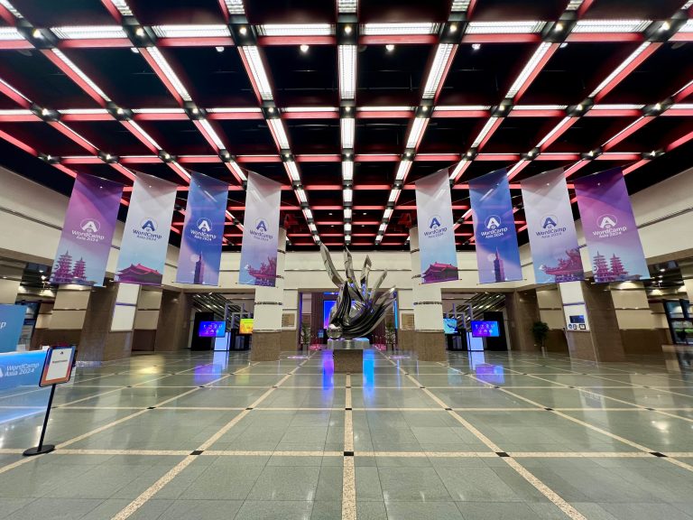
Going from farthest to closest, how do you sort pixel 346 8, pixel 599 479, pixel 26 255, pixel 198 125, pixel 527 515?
pixel 26 255
pixel 198 125
pixel 346 8
pixel 599 479
pixel 527 515

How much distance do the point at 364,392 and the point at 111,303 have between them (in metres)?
11.5

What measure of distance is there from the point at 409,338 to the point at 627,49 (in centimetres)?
1524

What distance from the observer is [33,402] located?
5.68 m

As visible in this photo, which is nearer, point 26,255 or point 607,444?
point 607,444

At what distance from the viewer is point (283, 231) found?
563 inches

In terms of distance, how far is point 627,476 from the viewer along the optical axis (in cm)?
278

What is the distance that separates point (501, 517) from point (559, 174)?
355 inches

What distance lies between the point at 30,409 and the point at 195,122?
6954mm

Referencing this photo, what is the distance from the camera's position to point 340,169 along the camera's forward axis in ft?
33.1

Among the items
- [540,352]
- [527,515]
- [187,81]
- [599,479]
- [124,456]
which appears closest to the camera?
[527,515]

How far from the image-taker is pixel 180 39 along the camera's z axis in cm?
504

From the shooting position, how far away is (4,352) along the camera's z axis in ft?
24.2

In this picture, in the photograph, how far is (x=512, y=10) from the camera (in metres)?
4.67

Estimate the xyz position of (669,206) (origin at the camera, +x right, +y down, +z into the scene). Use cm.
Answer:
(1075, -178, 909)

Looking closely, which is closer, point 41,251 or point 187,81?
point 187,81

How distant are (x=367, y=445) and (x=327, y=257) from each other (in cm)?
602

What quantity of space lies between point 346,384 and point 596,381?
7010 mm

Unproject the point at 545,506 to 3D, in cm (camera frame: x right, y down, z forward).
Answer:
(167, 207, 230)

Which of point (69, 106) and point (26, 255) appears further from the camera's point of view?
point (26, 255)

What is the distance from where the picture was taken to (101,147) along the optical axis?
8.01 metres

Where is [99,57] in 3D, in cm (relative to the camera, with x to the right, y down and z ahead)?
(-531, -436, 589)

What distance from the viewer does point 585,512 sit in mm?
2232
